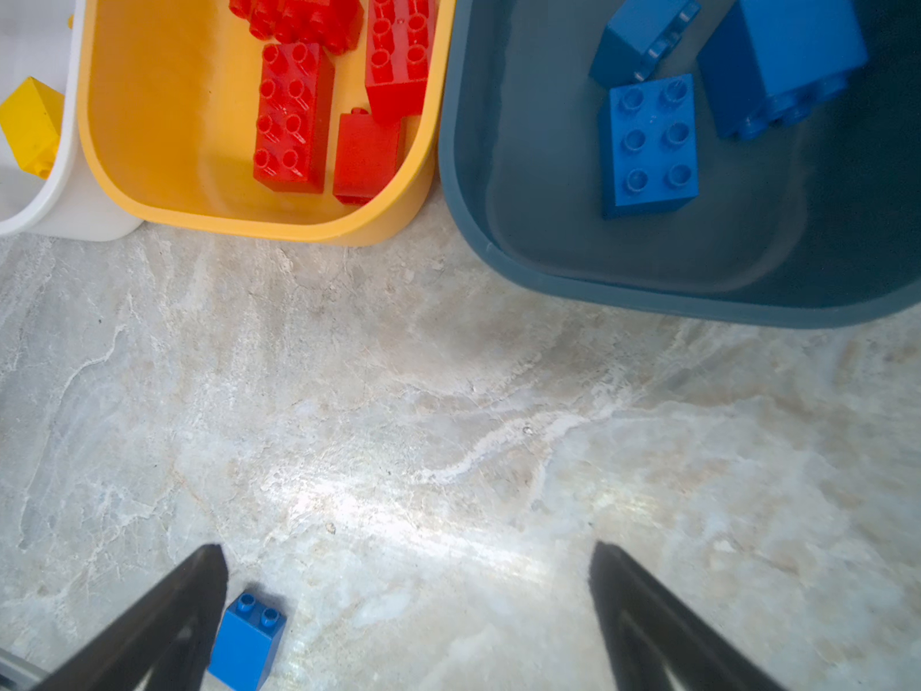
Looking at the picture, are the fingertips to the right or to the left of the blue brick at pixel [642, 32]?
Left
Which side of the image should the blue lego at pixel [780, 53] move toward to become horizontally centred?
Left
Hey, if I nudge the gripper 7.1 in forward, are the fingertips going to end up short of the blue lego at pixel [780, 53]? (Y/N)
N
